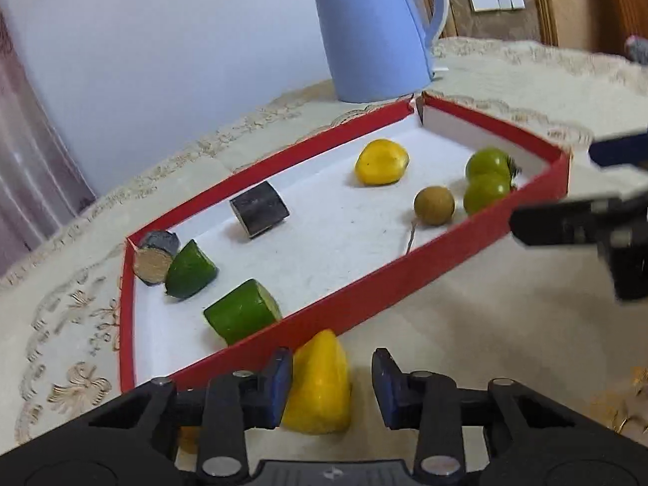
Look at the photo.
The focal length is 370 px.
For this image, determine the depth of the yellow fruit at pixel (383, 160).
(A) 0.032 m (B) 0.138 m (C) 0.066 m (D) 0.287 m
(D) 0.287 m
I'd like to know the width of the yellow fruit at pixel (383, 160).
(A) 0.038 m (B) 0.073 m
(A) 0.038 m
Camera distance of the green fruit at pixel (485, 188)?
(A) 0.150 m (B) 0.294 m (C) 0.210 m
(C) 0.210 m
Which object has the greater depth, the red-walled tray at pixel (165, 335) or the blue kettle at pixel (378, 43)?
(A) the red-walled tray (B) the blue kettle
(B) the blue kettle
